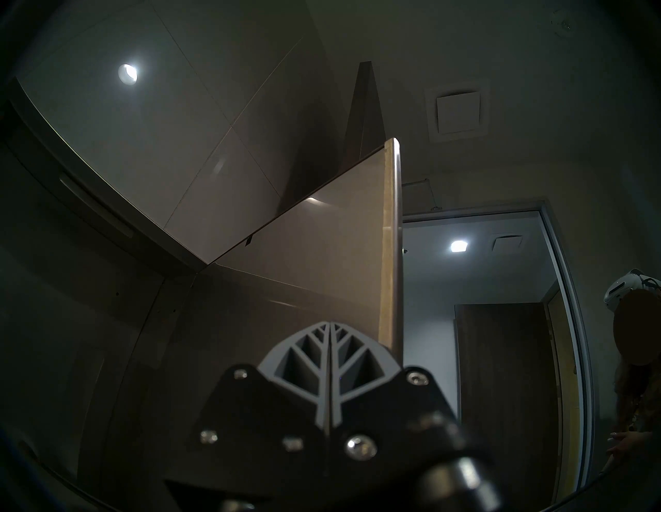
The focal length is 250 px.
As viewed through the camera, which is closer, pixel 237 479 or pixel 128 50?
pixel 237 479

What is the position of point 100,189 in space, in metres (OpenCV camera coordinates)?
(-0.288, -0.085, 0.266)

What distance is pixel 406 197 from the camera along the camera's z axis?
1472mm

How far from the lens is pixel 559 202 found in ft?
4.330

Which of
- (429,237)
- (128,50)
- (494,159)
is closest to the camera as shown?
(128,50)

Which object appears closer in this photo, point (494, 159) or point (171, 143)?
point (171, 143)

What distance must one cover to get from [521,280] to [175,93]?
314.4 centimetres

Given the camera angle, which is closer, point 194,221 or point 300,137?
point 194,221

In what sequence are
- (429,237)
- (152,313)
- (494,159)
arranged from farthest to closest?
(429,237)
(494,159)
(152,313)

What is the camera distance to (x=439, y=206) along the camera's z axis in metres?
1.542

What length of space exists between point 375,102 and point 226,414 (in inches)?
41.71

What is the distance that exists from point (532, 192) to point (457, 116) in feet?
2.239

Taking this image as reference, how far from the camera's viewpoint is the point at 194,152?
425 mm

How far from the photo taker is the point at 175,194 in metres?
0.389

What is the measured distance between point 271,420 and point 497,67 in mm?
1566

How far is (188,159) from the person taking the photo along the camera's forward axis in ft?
1.355

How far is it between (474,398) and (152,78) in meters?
2.828

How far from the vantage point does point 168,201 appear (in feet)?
1.239

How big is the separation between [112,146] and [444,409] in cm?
44.3

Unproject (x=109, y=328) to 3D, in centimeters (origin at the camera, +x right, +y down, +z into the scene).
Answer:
(-35.2, 11.4, 34.5)

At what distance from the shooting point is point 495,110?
1190 millimetres

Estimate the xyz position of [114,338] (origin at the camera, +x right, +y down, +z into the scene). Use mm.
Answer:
(-349, 132, 351)

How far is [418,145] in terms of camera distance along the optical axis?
4.903ft
